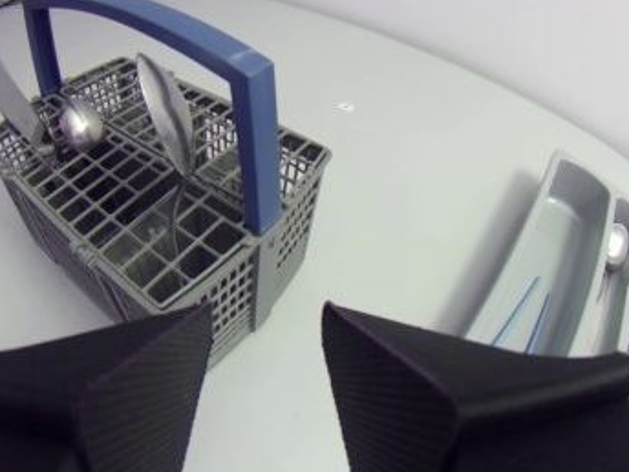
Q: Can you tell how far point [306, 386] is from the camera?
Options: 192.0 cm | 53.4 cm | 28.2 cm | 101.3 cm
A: 28.2 cm
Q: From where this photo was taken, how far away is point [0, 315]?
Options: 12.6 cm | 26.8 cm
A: 26.8 cm
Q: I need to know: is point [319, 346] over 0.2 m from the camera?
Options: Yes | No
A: Yes
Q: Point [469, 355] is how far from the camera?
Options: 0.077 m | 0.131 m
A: 0.077 m
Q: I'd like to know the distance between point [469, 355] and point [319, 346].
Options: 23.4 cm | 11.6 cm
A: 23.4 cm
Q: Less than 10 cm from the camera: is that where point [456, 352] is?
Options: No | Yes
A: Yes
